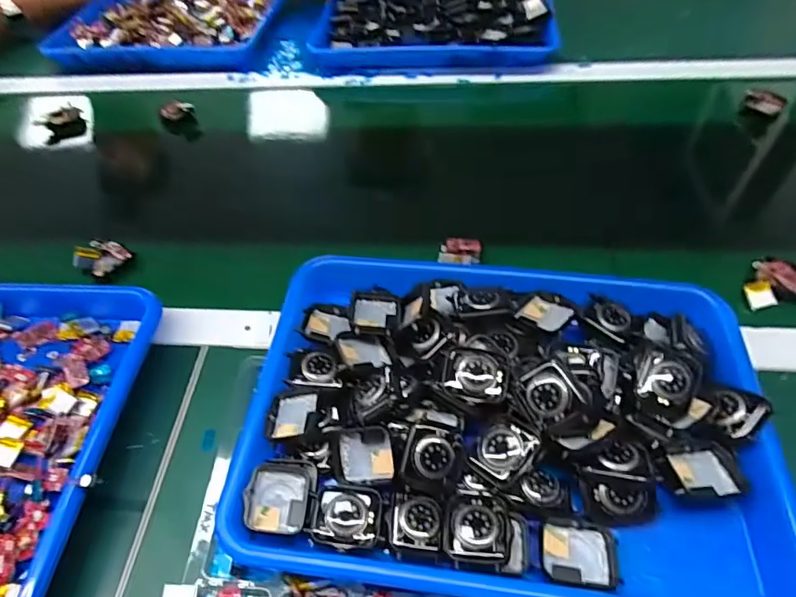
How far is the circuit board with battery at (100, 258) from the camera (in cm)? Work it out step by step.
Opposite edges: (72, 259), (134, 259)
Physical span ≈ 5.9 cm
Span in pixels = 134 - 72 = 62 px
Focal length ≈ 520 px
Distance from the camera = focal length × physical span / span in pixels = 520 × 5.9 / 62 = 49.5 cm
